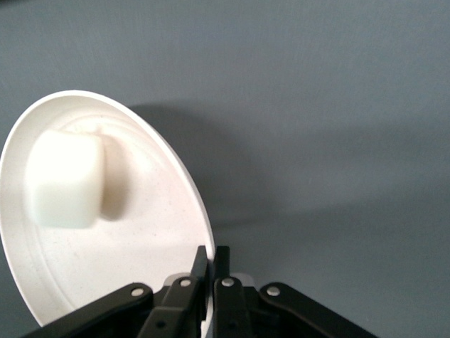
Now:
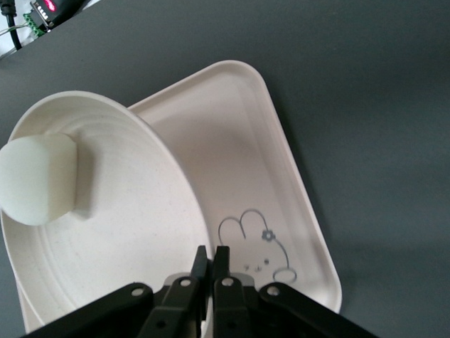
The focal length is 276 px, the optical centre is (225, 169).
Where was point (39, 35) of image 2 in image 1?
out of view
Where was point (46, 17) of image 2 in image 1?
out of view
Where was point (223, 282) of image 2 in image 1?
on the gripper
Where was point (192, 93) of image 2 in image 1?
out of view
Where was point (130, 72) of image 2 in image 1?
out of view
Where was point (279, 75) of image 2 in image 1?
out of view
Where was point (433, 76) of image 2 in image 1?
out of view
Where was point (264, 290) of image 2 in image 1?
on the gripper
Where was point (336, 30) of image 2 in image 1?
out of view
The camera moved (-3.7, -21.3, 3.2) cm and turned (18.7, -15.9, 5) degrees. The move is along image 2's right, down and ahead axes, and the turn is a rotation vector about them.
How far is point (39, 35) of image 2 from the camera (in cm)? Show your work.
Same point in image 1: out of view, so can't triangulate
Depth ~ 30.6 cm
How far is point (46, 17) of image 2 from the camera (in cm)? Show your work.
Same point in image 1: out of view, so can't triangulate
Depth ~ 29.8 cm
